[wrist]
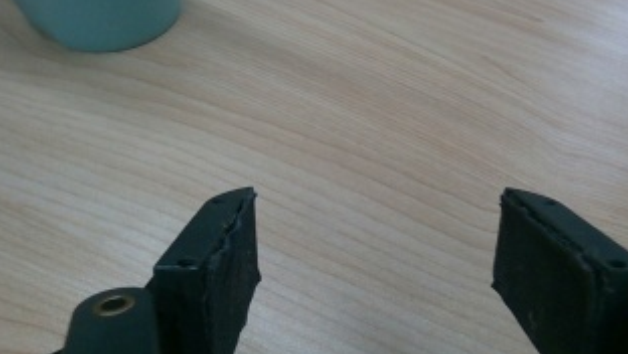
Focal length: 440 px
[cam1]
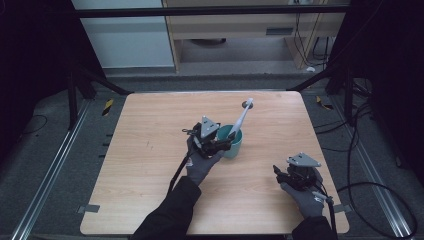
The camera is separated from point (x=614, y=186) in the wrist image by 0.186 m.
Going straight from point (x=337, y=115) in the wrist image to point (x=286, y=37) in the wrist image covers 0.059 m.
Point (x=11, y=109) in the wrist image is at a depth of 0.184 m.
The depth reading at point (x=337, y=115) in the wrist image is 0.197 m.
